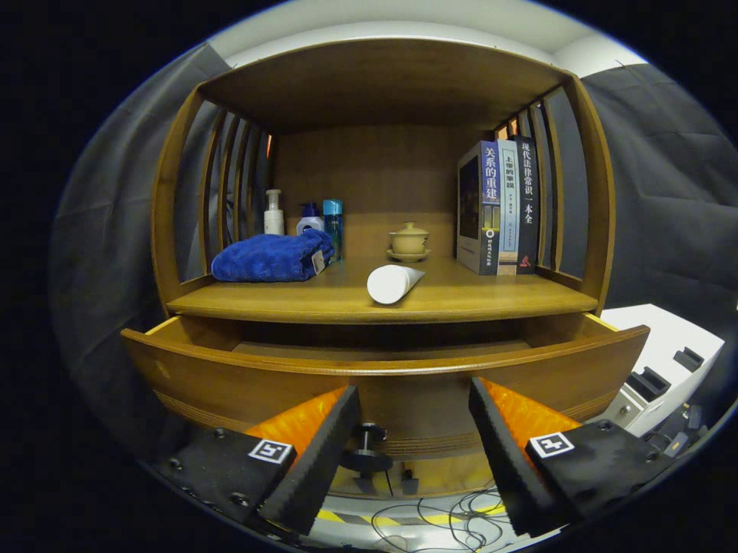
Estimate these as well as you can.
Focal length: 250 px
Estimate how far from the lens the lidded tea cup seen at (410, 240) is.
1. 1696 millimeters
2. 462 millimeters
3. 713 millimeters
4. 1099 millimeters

2

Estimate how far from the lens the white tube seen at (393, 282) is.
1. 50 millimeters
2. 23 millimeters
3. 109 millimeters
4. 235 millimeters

4

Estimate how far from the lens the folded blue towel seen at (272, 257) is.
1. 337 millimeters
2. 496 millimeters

1

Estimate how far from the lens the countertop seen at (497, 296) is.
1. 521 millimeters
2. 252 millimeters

2

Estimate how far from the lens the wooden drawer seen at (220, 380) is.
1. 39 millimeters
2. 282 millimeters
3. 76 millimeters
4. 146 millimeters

4

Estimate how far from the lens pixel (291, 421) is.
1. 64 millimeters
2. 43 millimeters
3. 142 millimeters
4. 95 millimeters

4

